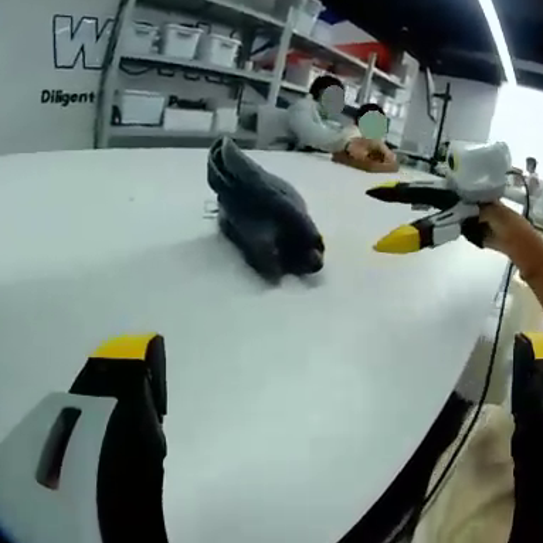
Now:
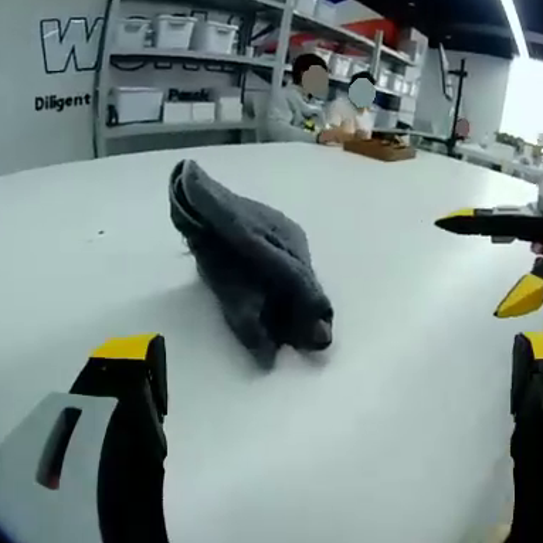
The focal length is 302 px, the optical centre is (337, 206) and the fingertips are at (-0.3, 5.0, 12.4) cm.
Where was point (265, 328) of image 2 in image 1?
[277, 248]
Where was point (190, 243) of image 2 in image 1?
[220, 197]
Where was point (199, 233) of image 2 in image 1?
[228, 189]
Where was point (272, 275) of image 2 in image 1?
[283, 213]
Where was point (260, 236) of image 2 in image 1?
[275, 189]
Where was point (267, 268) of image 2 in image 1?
[279, 208]
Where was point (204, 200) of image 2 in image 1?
[237, 164]
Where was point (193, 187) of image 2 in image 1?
[230, 156]
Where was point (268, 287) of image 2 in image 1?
[280, 221]
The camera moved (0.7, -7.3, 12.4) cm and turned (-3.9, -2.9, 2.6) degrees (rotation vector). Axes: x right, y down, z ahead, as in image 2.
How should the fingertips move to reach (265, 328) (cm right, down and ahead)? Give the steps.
Same point in image 1: (277, 248)
Lens distortion: too large to triangulate
Depth ≈ 23.9 cm
Right of the camera ≈ -6.2 cm
Down from the camera ≈ 10.5 cm
Offset = (right, down, depth) - fingertips = (-6.2, 10.5, 23.9) - (-0.3, 5.0, 12.4) = (-5.9, 5.5, 11.5) cm
Would the fingertips close on that exact spot? no
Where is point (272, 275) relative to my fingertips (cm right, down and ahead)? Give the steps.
Same point in image 1: (283, 213)
Lens distortion: small
With the camera's turn undone = (283, 213) rotated by (3.9, 2.9, -2.6) degrees = (299, 195)
Parallax in y = 195 - 275 = -80 px
Pixels from centre = 195 - 206 = -11 px
Depth = (focal length * move down - pixels from centre * move ahead) / parallax = (302 * (-7.3) - (-11) * 12.4) / (-80) = (-2204.6 - (-136.4)) / (-80) = -2068.2 / (-80) = 25.9 cm
Right of the camera ≈ -5.7 cm
Down from the camera ≈ 6.2 cm
Offset = (right, down, depth) - fingertips = (-5.7, 6.2, 25.9) - (-0.3, 5.0, 12.4) = (-5.4, 1.2, 13.5) cm
Would the fingertips close on that exact spot? no
